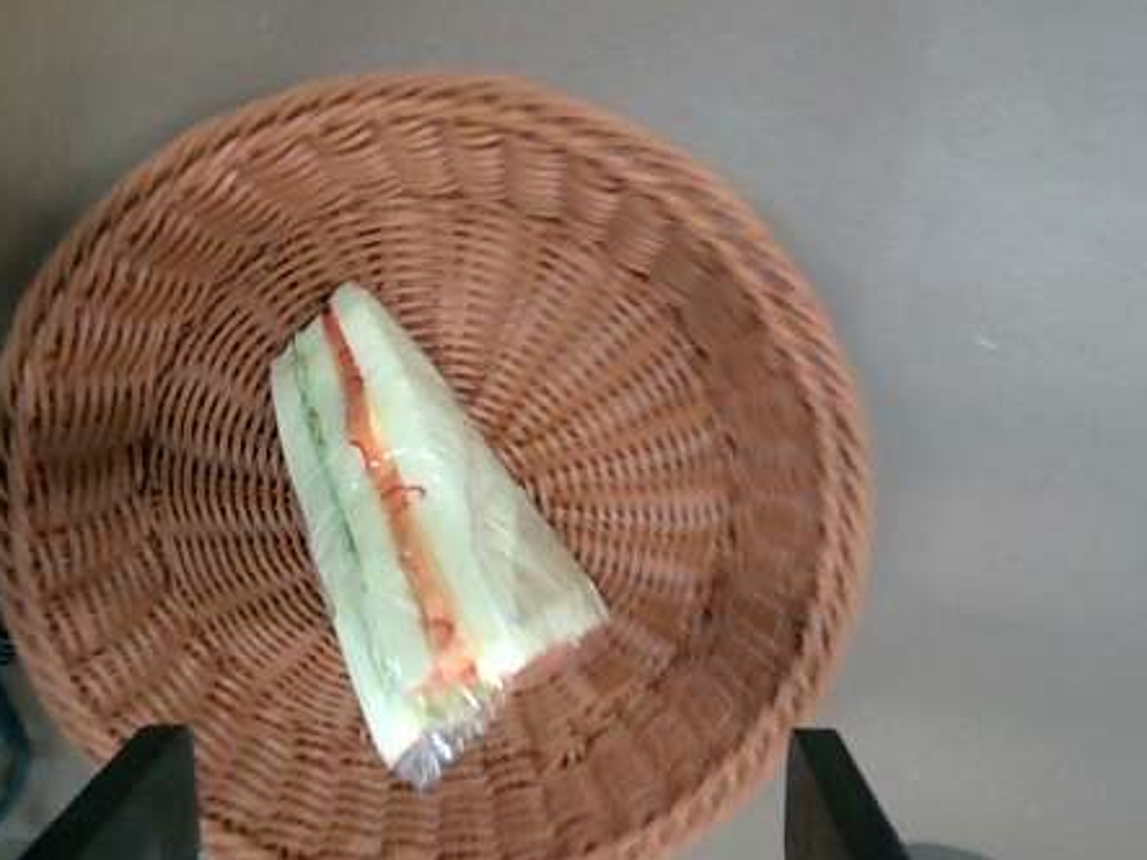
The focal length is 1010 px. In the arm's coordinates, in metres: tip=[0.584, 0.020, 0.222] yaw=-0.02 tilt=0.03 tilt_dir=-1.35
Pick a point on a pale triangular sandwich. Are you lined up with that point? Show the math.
Pale triangular sandwich: at (420, 545)
Going straight down, the gripper lands at: (533, 458)
Gap right in the picture ≈ -0.029 m
Gap up in the picture ≈ -0.006 m
Picture right, in the arm's axes = (cos(yaw), sin(yaw)) = (cos(-0.02), sin(-0.02)) = (1.000, -0.020)
Picture up, in the arm's axes = (-sin(yaw), cos(yaw)) = (0.020, 1.000)
Move = gap right × picture right + gap up × picture up = -0.029 × (1.000, -0.020) + (-0.006) × (0.020, 1.000) = (-0.029, -0.005) m
Goal = tip + move = (0.584, 0.020) + (-0.029, -0.005) = (0.555, 0.015) m
Distance to move = √((-0.029)² + (-0.005)²) = 0.029 m
Lined up (within 0.02 m)? 0.029 ≥ 0.02, so no
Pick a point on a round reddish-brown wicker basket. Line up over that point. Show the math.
Round reddish-brown wicker basket: at (723, 332)
Going straight down, the gripper lands at: (533, 458)
Gap right in the picture ≈ 0.066 m
Gap up in the picture ≈ 0.045 m
Picture right, in the arm's axes = (cos(yaw), sin(yaw)) = (cos(-0.02), sin(-0.02)) = (1.000, -0.020)
Picture up, in the arm's axes = (-sin(yaw), cos(yaw)) = (0.020, 1.000)
Move = gap right × picture right + gap up × picture up = 0.066 × (1.000, -0.020) + 0.045 × (0.020, 1.000) = (0.067, 0.044) m
Goal = tip + move = (0.584, 0.020) + (0.067, 0.044) = (0.651, 0.064) m
Distance to move = √(0.067² + 0.044²) = 0.080 m
Already lined up (within 0.02 m)? 0.080 ≥ 0.02, so no
